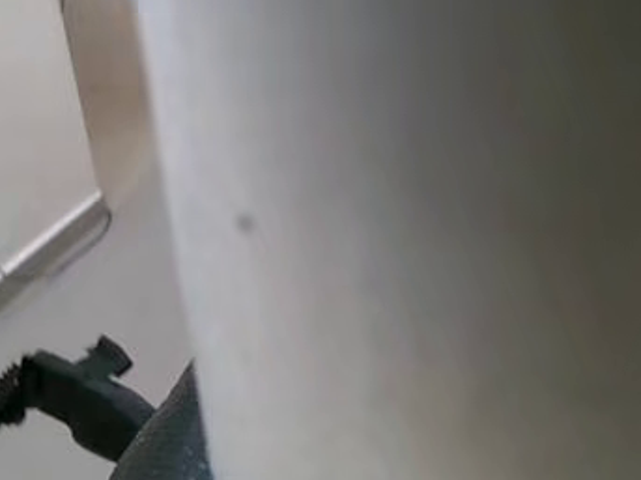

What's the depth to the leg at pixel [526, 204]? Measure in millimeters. around 44 millimeters
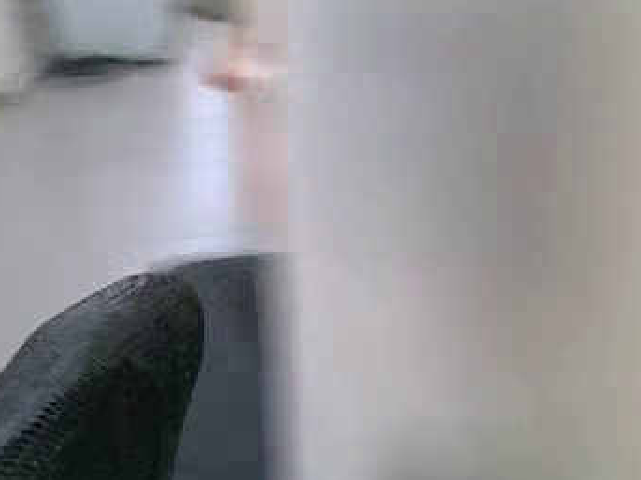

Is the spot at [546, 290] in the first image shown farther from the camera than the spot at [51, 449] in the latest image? no
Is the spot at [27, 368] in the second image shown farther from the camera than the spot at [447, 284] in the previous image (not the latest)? yes
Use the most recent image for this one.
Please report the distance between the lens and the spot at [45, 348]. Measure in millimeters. around 76 millimeters
